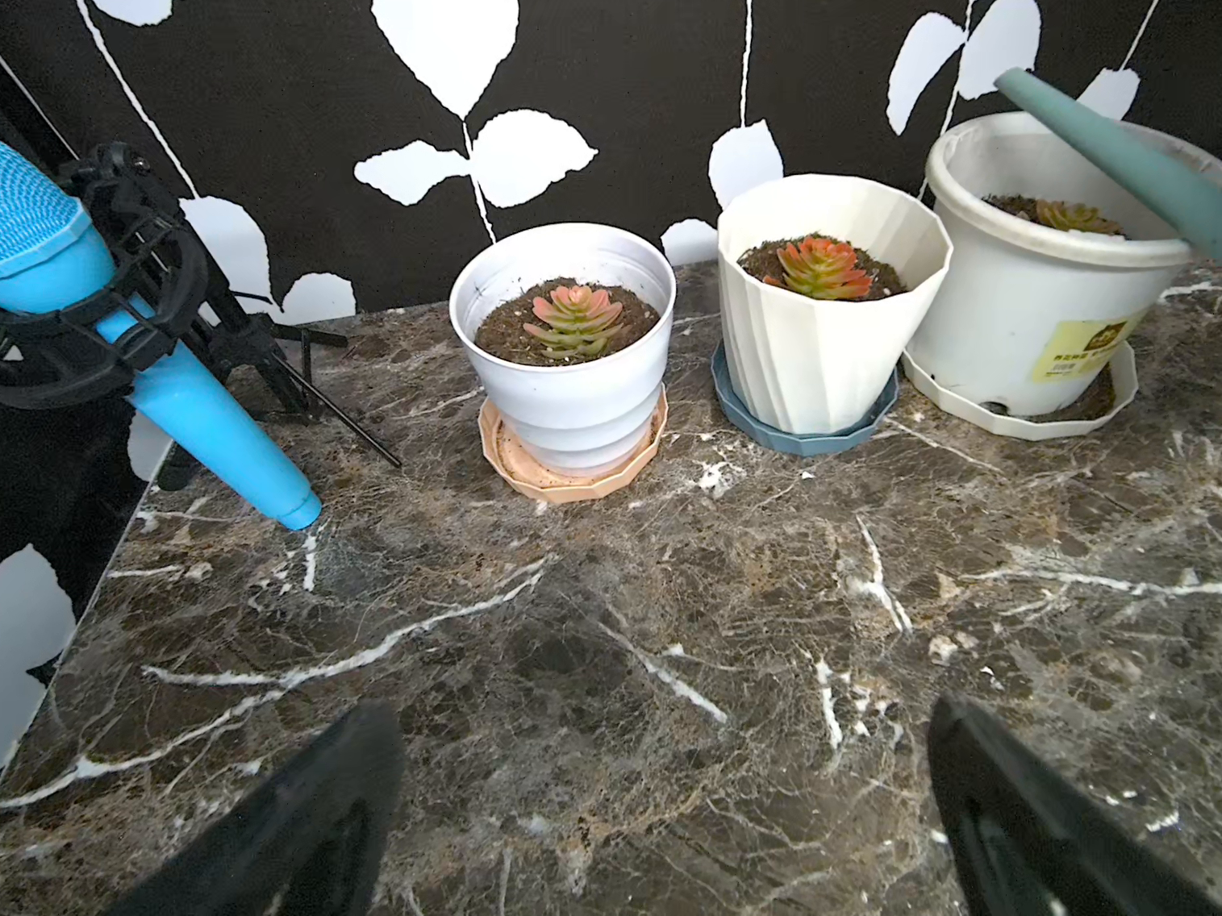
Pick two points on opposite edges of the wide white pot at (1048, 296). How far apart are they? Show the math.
True span ≈ 14.0 cm
Edges: (934, 207), (1112, 352)
Apparent span = √((1112 − 934)² + (352 − 207)²) = 230 px
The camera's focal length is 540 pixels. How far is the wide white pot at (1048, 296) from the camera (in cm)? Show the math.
Depth = focal length × true span / apparent span = 540 × 14.0 / 230 = 32.9 cm
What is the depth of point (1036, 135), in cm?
38.4
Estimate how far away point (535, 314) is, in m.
0.337
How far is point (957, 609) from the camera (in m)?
0.307
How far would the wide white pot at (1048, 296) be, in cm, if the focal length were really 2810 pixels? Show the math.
Depth = focal length × true span / apparent span = 2810 × 14.0 / 230 = 171.0 cm
